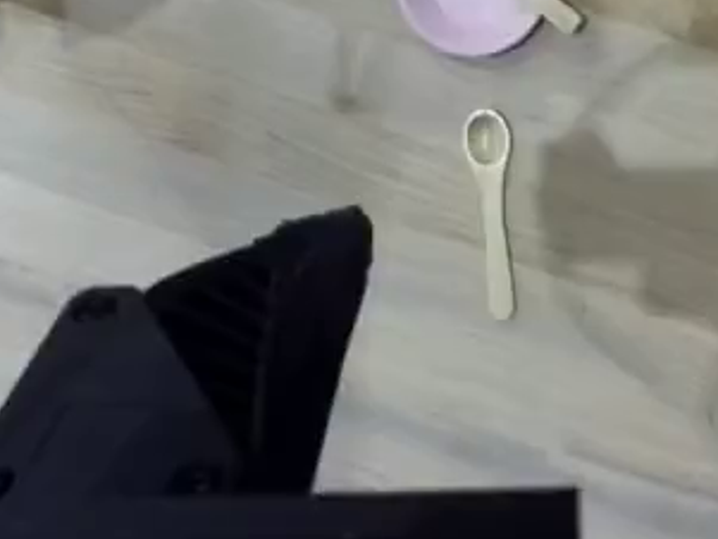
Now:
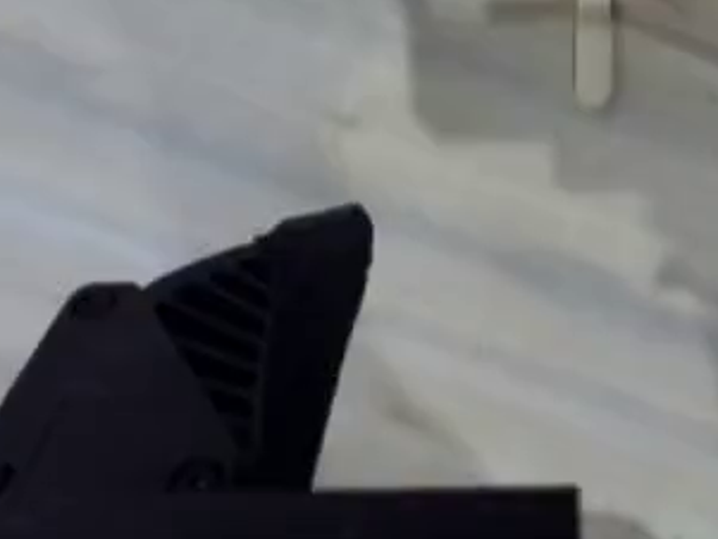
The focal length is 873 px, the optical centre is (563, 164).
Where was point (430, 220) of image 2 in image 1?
[398, 415]
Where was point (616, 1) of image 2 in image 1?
[511, 246]
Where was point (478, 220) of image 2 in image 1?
[432, 412]
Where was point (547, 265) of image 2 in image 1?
[483, 445]
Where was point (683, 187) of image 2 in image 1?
[573, 374]
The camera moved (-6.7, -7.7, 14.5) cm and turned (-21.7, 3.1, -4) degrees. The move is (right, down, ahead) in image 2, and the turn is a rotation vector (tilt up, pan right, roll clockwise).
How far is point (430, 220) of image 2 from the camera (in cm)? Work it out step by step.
Same point in image 1: (398, 415)
Lens distortion: small
With the camera's turn undone = (398, 415) rotated by (21.7, -3.1, 4) degrees = (349, 65)
Shift in y = 65 − 220 = -155 px
Pixels from centre = 65 − 164 = -99 px
Depth = (focal length × move down − pixels from centre × move ahead) ÷ shift = (873 × (-7.7) − (-99) × 14.5) ÷ (-155) = (-6722.1 − (-1435.5)) ÷ (-155) = -5286.6 ÷ (-155) = 34.1 cm
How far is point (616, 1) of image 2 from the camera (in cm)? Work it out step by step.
Same point in image 1: (511, 246)
Lens distortion: small
With the camera's turn undone = (511, 246) rotated by (21.7, -3.1, 4) degrees = (466, -98)
Shift in x = 466 − 616 = -150 px
Pixels from centre = 466 − 563 = -97 px
Depth = (focal length × move right − pixels from centre × move ahead) ÷ shift = (873 × (-6.7) − (-97) × 14.5) ÷ (-150) = (-5849.1 − (-1406.5)) ÷ (-150) = -4442.6 ÷ (-150) = 29.6 cm
